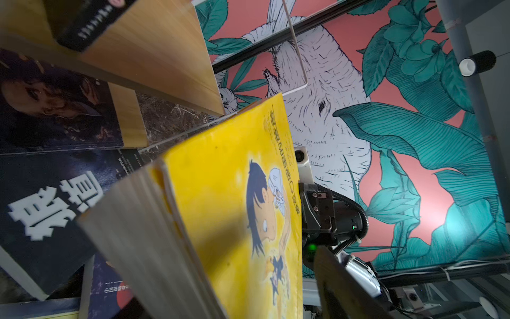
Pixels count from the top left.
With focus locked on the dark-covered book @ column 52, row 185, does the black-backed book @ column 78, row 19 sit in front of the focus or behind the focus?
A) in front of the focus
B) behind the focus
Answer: A) in front of the focus
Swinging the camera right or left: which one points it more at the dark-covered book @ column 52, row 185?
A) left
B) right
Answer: A) left
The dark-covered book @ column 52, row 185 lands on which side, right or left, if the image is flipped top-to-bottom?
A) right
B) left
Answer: B) left
